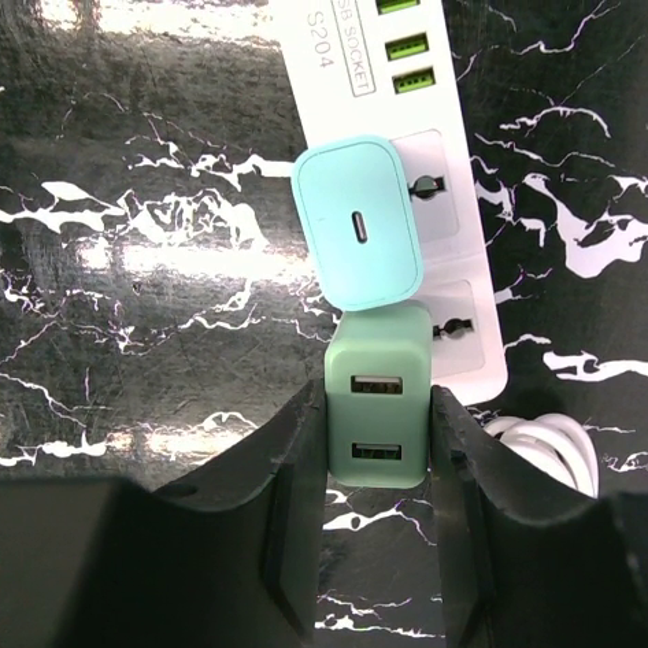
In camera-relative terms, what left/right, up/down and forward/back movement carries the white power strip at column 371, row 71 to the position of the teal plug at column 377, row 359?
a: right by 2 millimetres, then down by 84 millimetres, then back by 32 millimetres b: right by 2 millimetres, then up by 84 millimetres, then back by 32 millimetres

a

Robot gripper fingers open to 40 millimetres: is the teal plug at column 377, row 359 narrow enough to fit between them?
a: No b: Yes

b

